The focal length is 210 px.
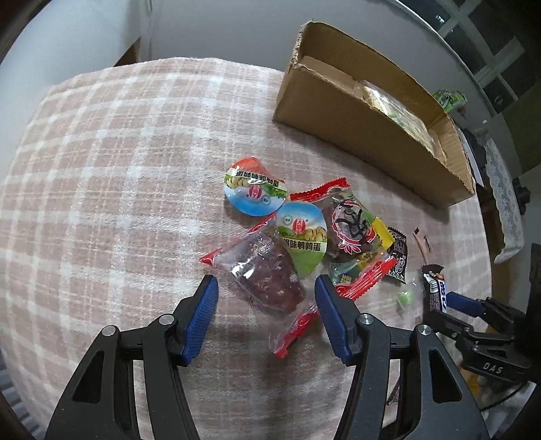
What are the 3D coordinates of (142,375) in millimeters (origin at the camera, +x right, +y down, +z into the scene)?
(-81, 98, 91)

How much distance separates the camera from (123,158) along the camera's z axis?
127 mm

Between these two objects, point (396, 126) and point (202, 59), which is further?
point (202, 59)

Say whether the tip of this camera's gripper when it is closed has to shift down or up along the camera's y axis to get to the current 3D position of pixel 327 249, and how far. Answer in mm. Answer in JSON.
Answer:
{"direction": "up", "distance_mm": 20}

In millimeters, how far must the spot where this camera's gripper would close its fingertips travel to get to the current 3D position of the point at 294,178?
79

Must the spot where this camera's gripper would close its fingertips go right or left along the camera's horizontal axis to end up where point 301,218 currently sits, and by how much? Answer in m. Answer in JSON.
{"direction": "right", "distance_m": 0.021}

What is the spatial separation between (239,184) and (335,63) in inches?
9.58

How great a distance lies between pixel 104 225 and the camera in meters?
0.112

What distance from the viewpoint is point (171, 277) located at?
118 mm

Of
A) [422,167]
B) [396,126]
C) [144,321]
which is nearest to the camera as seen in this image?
[144,321]

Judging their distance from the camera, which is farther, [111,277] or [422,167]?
[422,167]

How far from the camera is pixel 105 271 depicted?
0.345ft

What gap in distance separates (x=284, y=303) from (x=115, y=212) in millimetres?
128

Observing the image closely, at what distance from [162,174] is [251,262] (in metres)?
0.089

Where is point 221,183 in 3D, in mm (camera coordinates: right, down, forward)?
(-31, -29, 142)

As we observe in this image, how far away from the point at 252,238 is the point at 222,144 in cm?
8.0

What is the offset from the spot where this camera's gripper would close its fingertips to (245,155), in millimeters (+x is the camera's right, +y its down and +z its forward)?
(-16, -88, 22)

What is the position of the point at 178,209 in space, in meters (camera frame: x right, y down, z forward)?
(-0.059, -0.011, 0.130)

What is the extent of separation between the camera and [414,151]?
0.459 feet

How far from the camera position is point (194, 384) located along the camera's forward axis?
0.326ft

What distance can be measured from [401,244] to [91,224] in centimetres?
25.5

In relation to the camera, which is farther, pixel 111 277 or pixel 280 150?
pixel 280 150

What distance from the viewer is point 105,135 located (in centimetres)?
12.5

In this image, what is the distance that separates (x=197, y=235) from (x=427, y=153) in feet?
0.643

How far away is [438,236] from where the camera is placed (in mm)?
196

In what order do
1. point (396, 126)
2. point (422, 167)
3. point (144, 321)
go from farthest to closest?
point (422, 167) > point (396, 126) > point (144, 321)

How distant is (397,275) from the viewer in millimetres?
155
